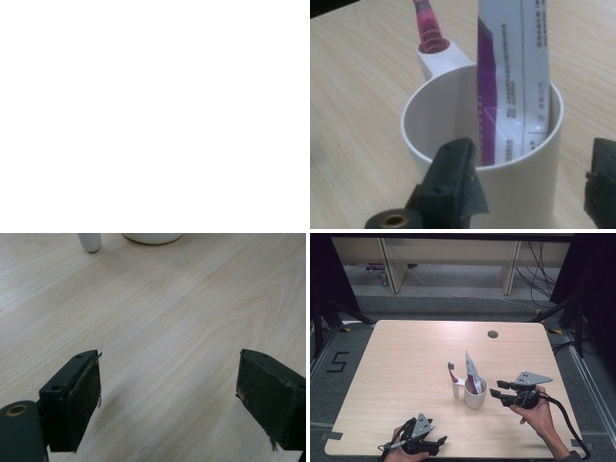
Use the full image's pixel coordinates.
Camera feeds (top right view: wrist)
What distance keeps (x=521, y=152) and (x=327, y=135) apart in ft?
0.70

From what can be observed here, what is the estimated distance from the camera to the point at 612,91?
0.30 metres

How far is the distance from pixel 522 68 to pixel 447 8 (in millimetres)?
353

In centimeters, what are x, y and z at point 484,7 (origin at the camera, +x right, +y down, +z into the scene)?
(1.0, -4.7, 15.1)

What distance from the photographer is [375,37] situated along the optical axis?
45.0cm

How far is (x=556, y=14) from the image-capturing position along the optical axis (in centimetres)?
42.4

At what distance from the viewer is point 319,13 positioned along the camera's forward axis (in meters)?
0.60

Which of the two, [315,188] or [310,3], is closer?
[315,188]

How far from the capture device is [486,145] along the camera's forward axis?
0.17m

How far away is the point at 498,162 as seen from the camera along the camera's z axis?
172mm

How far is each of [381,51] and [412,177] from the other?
0.21 metres

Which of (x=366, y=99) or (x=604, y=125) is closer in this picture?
(x=604, y=125)

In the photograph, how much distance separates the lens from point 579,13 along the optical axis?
417 mm

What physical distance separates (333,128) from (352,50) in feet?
0.47

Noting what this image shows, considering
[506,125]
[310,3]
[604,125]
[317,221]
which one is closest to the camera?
[506,125]

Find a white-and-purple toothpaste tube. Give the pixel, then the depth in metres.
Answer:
(515, 50), 0.153 metres

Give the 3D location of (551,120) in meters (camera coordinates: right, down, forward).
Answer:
(0.044, 0.003, 0.162)

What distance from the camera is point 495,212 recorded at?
0.15m
